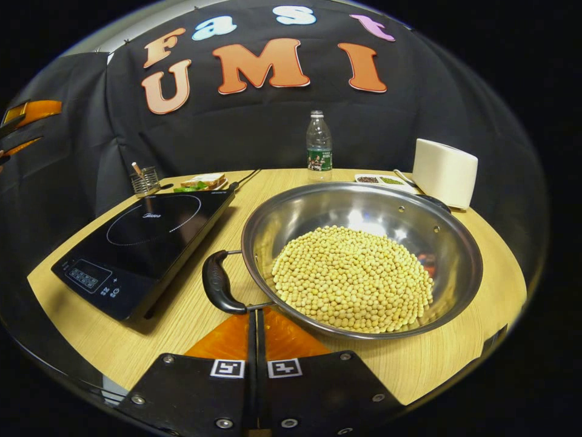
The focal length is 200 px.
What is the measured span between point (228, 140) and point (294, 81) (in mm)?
400

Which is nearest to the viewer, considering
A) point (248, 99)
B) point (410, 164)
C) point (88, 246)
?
point (88, 246)

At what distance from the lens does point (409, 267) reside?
0.726ft

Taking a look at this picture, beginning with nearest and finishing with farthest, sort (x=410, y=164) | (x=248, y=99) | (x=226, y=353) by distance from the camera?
(x=226, y=353)
(x=248, y=99)
(x=410, y=164)

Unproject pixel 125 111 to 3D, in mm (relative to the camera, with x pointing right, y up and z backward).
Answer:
(-818, 672, -574)

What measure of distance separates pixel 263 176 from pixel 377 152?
1.598 feet

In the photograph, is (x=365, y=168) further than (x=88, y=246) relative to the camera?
Yes

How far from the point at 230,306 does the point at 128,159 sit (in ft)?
3.604

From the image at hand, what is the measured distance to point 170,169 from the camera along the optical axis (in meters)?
0.809

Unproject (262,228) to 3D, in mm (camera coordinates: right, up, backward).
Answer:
(-36, -14, -244)

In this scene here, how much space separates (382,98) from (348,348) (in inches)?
34.35

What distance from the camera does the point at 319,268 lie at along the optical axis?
0.237m

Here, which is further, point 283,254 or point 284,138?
point 284,138

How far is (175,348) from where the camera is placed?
0.415 feet

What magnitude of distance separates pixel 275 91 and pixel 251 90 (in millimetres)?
96

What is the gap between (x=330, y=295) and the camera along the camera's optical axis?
0.195 meters

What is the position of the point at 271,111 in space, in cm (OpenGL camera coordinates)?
(-5.5, 47.4, -64.9)

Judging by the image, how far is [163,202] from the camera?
0.348 m

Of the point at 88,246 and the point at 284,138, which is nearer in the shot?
the point at 88,246

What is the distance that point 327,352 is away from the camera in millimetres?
78

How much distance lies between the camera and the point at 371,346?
0.141 metres

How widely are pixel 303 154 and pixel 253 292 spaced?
2.190ft

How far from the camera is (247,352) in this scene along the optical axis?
7.6cm
